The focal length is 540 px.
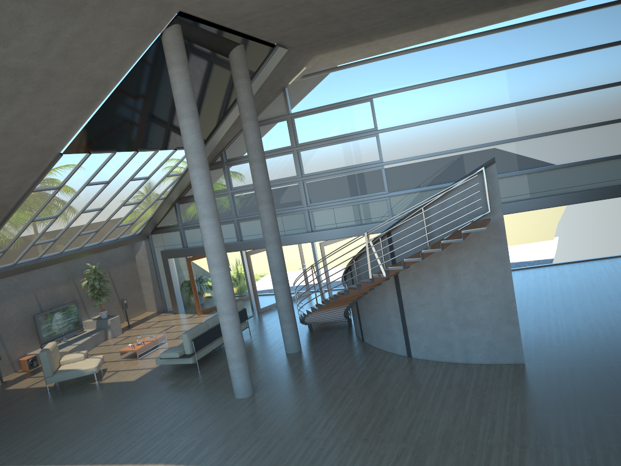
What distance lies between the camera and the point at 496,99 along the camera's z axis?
14.0 metres

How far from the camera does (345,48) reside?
14.6 m

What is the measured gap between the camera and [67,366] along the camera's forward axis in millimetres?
13101

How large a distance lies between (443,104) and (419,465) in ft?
32.9

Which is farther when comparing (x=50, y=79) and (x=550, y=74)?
(x=550, y=74)

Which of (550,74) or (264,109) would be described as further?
(264,109)

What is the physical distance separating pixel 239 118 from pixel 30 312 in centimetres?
834

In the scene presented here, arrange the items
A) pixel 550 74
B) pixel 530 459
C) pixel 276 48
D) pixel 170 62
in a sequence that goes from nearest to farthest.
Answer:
pixel 530 459
pixel 170 62
pixel 276 48
pixel 550 74

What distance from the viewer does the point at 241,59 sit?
458 inches

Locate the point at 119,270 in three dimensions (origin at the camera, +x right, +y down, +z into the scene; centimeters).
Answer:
(-682, 135, 1917)

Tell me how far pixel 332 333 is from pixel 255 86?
6.58 meters

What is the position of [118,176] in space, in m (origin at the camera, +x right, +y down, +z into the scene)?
(-4.82, -1.41, 13.52)

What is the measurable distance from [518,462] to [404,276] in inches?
171

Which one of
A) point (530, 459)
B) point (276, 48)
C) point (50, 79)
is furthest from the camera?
point (276, 48)

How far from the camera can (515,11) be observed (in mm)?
14037

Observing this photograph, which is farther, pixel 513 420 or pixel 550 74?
pixel 550 74

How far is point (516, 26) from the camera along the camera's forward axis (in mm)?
13606

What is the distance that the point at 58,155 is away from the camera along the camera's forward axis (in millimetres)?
10838

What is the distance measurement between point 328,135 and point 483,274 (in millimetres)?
7309

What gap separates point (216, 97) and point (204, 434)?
25.9ft

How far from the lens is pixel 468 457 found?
6.89m

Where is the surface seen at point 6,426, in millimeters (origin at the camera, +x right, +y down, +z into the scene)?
(-6205, 3953, 10973)

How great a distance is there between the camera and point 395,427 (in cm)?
800
